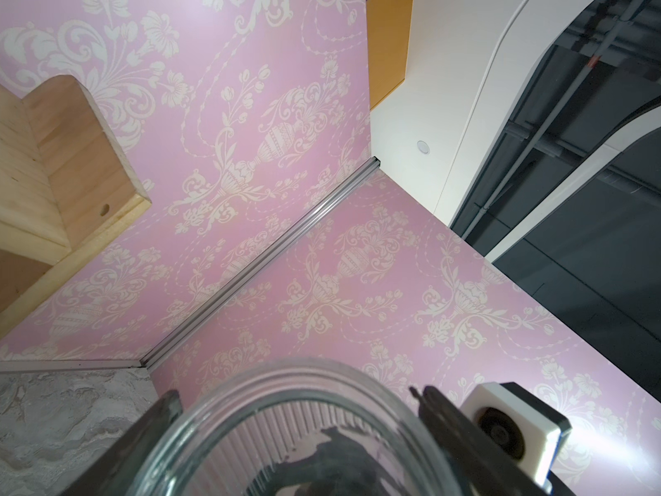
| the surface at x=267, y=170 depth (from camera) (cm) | 64.3 |
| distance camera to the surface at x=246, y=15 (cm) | 39.7 |
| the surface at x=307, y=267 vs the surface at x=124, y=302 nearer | surface at x=124, y=302 |
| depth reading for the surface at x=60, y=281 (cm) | 15.8 |
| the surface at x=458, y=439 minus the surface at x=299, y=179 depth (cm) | -67.4 |
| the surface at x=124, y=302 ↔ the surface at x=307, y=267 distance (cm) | 49.0 |
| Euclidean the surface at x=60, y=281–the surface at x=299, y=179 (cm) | 63.1 |
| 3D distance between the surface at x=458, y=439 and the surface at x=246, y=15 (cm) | 51.5 |
